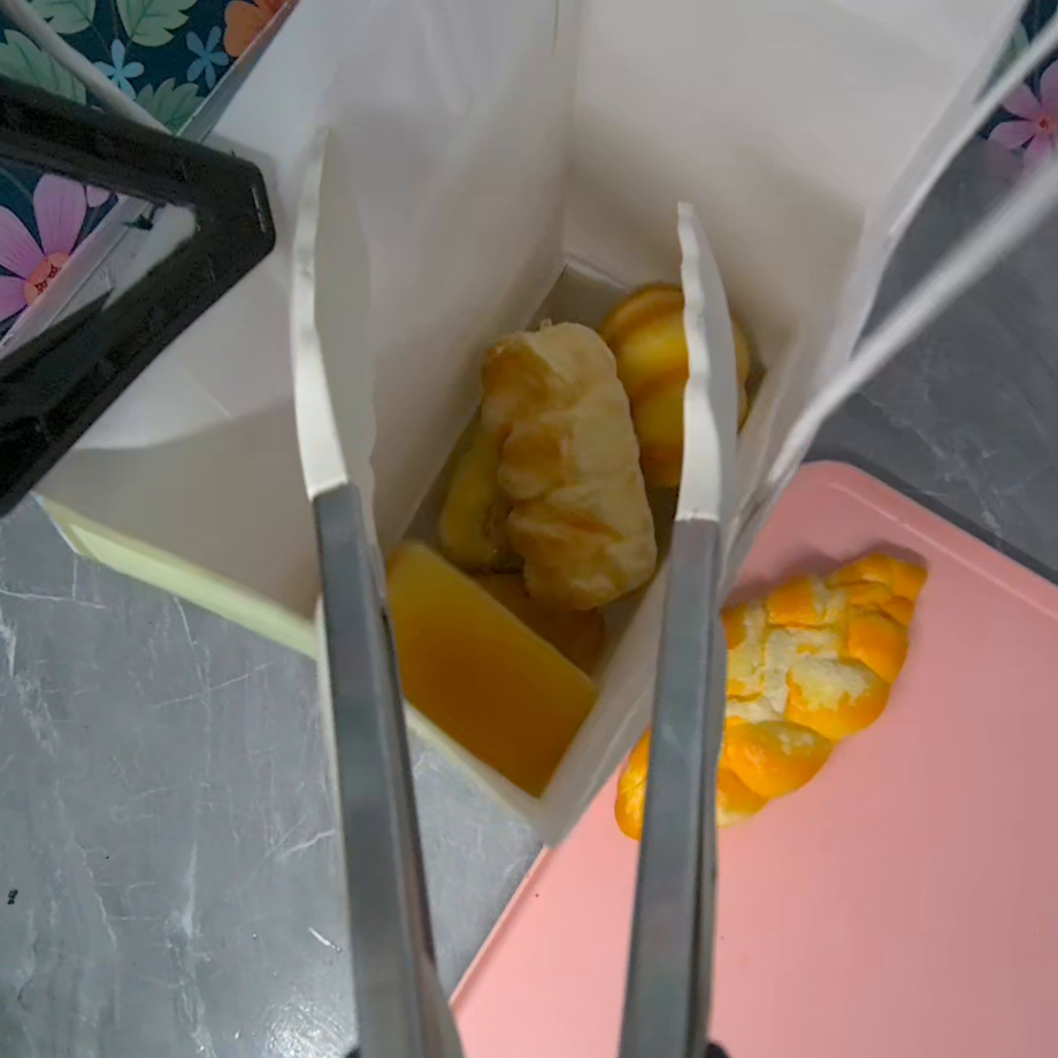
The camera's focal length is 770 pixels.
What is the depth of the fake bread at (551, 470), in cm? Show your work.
Real span ≈ 5.1 cm
Edge pixels: (497, 481), (637, 454)
Apparent span = sqrt((637 - 497)^2 + (481 - 454)^2) = 143 px
Depth = focal length * real span / apparent span = 770 * 5.1 / 143 = 27.5 cm
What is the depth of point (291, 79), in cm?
16.2
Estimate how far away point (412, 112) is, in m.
0.196
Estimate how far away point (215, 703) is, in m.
0.422
